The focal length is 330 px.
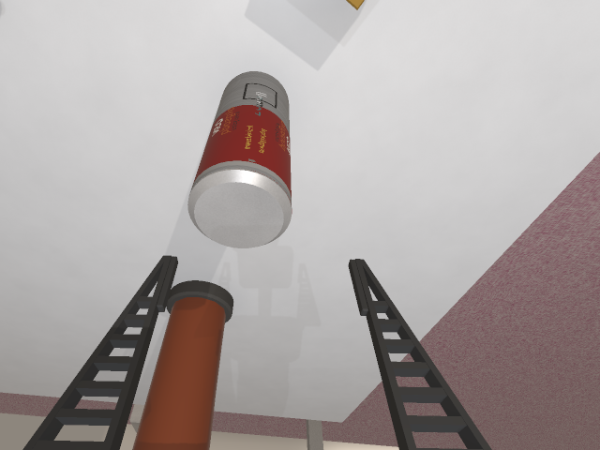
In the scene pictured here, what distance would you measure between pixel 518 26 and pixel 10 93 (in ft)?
1.233

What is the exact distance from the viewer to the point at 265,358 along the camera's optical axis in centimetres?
57.6

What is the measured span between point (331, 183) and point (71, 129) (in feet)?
0.775

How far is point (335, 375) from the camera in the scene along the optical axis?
0.628 metres

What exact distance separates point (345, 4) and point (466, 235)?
26.4cm

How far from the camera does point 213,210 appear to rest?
0.518 ft

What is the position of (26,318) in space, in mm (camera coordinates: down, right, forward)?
(148, -432, 471)

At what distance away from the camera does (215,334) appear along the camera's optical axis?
1.281ft

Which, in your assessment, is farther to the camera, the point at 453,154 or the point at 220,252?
the point at 220,252

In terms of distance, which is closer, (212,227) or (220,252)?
(212,227)

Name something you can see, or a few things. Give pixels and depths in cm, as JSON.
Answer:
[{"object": "can", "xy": [246, 166], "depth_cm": 15.0}]

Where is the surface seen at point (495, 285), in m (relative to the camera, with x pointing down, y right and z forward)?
(0.320, 1.013, 1.865)

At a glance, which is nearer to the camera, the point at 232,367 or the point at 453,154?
the point at 453,154

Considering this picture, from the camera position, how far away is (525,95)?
269 mm

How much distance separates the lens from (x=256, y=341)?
0.533 metres

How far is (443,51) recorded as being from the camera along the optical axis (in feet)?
0.795

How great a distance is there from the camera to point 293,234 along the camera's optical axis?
363 mm

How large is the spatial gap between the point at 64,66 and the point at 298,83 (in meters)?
0.177
